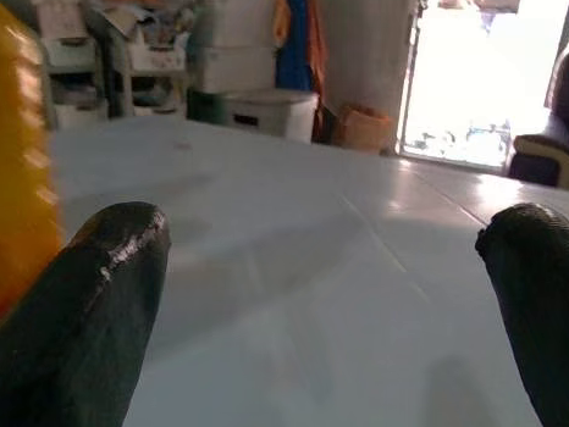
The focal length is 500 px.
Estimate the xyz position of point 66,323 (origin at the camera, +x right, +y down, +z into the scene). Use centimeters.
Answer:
(-2.7, 1.4, 6.1)

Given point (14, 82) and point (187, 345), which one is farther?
point (187, 345)

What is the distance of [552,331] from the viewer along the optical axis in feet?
0.254

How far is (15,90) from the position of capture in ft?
0.526

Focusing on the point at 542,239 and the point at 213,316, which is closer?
the point at 542,239

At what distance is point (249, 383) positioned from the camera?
0.764 ft

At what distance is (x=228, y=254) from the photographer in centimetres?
36.0

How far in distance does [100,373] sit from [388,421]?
0.584ft

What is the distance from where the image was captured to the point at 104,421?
0.070 m

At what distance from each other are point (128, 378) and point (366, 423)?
0.160m

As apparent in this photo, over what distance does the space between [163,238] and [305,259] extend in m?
0.266

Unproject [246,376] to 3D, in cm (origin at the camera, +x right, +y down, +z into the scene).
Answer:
(-1.9, 7.8, 23.7)

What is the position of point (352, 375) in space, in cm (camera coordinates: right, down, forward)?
(3.3, 7.9, 24.2)

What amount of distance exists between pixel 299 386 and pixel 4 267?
0.443ft

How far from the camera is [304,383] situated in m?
0.235

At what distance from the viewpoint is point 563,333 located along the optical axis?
75 millimetres

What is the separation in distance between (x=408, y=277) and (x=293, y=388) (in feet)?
0.460

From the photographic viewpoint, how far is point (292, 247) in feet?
1.237

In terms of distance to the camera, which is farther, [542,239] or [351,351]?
[351,351]

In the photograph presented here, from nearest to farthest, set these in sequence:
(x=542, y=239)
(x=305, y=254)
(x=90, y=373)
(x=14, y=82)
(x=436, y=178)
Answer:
(x=90, y=373) → (x=542, y=239) → (x=14, y=82) → (x=305, y=254) → (x=436, y=178)

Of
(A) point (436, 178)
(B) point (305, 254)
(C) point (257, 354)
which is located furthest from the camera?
(A) point (436, 178)

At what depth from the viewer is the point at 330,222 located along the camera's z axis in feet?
1.402

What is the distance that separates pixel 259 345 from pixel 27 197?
138 millimetres
